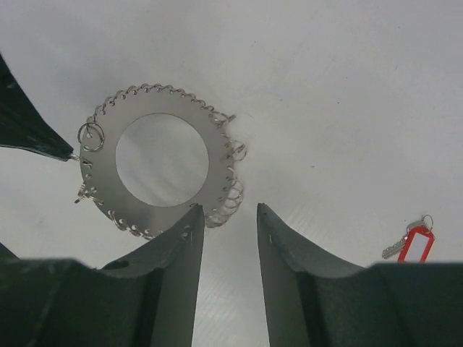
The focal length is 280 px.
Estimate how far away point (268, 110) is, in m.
0.298
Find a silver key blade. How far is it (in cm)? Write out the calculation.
Pixel: (391, 251)
Opposite edges: (382, 256), (405, 242)
Span in pixels = √((405 − 382)² + (256 − 242)²) = 27 px
Physical span ≈ 2.7 cm
Distance = focal length × physical span / span in pixels = 280 × 2.7 / 27 = 28.0 cm
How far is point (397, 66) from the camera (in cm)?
29.3
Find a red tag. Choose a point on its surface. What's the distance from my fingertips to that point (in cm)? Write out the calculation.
Where the fingertips would meet: at (229, 210), depth ≈ 14.9 cm
Red tag: at (420, 240), depth ≈ 27.0 cm
Forward = object depth − fingertip depth = 27.0 − 14.9 = 12.1 cm
Right of the fingertips ≈ 18.4 cm
Down from the fingertips ≈ 4.3 cm
Total distance = √(forward² + right² + down²) = √(12.1² + 18.4² + 4.3²) = 22.4 cm
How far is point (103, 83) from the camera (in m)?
0.316
